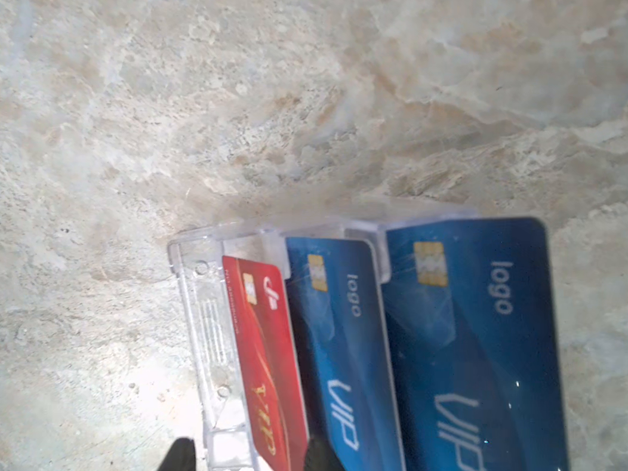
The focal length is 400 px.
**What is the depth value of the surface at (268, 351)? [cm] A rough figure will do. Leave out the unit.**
15

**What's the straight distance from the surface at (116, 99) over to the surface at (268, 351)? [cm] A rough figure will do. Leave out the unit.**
14

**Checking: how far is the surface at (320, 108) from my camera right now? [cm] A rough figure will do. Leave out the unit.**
19

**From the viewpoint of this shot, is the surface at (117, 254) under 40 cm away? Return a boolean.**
True

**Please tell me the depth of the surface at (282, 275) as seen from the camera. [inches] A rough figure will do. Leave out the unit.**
5

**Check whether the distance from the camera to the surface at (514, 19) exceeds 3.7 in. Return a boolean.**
True

